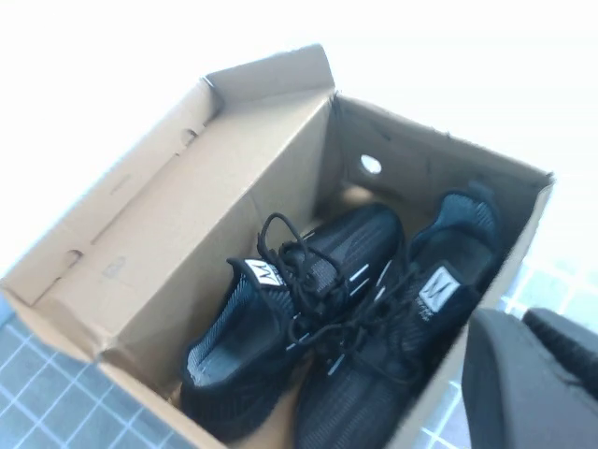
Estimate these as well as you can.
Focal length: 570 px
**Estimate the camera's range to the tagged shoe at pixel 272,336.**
Around 45.6 cm

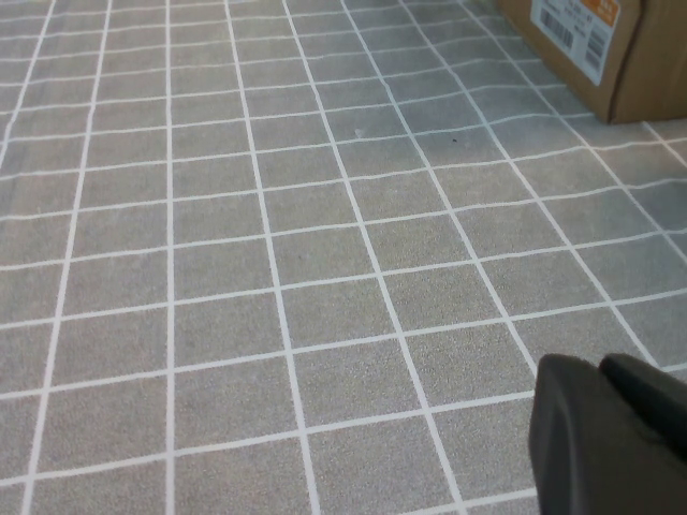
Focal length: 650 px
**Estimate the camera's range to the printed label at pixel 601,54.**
Around 39.5 cm

